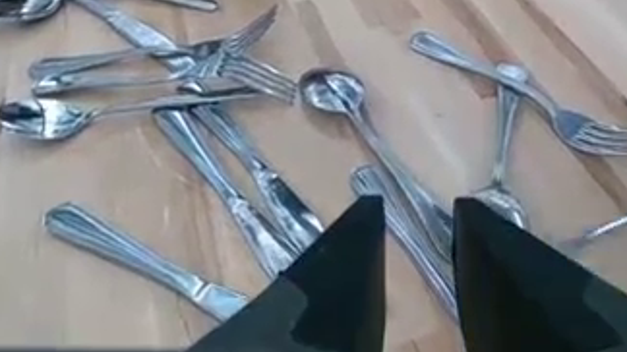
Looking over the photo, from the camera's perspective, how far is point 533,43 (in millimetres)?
436

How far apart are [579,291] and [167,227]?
31.7 cm

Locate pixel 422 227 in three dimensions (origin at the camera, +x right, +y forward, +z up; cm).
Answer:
(6.0, 34.2, -2.7)

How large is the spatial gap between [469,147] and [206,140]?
0.543 feet

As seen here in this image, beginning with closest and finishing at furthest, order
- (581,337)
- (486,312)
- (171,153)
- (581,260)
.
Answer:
(581,337), (486,312), (581,260), (171,153)

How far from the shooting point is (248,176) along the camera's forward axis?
15.03 inches

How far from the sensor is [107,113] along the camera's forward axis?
17.11 inches

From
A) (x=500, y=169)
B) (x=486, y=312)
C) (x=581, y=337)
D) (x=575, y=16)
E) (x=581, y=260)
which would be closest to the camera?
(x=581, y=337)

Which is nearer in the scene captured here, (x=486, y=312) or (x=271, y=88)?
(x=486, y=312)

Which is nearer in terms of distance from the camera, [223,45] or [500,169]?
[500,169]

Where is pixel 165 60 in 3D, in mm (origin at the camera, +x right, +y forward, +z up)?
(-108, 464, 85)

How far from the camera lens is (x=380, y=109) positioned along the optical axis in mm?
410

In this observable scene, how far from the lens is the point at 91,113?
434 mm

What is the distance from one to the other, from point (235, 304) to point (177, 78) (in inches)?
7.51

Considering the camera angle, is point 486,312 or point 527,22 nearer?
point 486,312

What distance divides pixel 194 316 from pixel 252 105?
0.153m

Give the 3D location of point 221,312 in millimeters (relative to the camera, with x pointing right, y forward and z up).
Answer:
(-45, 325, -67)

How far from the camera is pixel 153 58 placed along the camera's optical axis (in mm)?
468

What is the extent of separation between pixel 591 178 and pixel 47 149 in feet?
1.110

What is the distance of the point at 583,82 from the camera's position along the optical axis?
15.95 inches

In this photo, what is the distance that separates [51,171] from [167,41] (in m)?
0.135

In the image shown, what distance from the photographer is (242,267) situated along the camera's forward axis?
13.48 inches

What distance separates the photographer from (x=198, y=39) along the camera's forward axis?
0.481m
